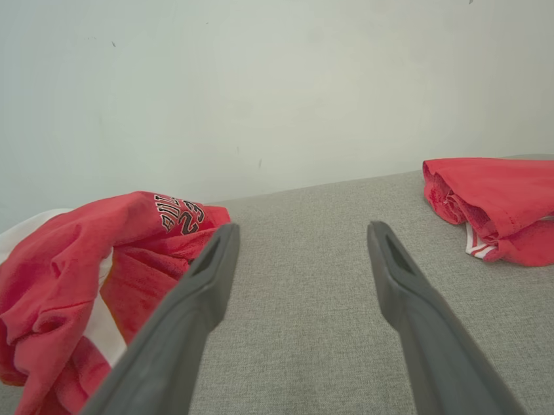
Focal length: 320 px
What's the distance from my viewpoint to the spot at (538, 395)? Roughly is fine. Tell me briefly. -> Close to 145 millimetres.
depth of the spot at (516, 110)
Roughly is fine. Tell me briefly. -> The depth is 506 millimetres.
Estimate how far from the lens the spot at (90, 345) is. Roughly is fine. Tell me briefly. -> Estimated at 192 millimetres.
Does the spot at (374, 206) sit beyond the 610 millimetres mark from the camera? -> nope
